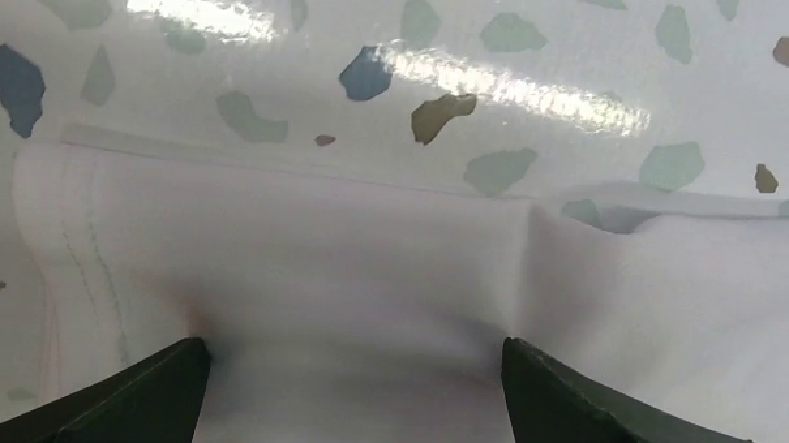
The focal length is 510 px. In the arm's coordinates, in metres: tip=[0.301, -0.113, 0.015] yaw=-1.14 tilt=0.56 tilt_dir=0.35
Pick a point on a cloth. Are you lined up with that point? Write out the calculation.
Cloth: at (355, 306)
Spot straight below the gripper: (351, 347)
Offset right in the image ≈ 0.001 m
Offset up in the image ≈ 0.013 m
Image right, in the arm's axes = (cos(yaw), sin(yaw)) = (cos(-1.14), sin(-1.14)) = (0.418, -0.909)
Image up, in the arm's axes = (-sin(yaw), cos(yaw)) = (0.909, 0.418)
Move = offset right * image right + offset up * image up = 0.001 * (0.418, -0.909) + 0.013 * (0.909, 0.418) = (0.012, 0.005) m
Target = tip + move = (0.301, -0.113) + (0.012, 0.005) = (0.313, -0.108) m
Length of the move = sqrt(0.012^2 + 0.005^2) = 0.013 m
Lined up (within 0.02 m)? 0.013 < 0.02, so yes
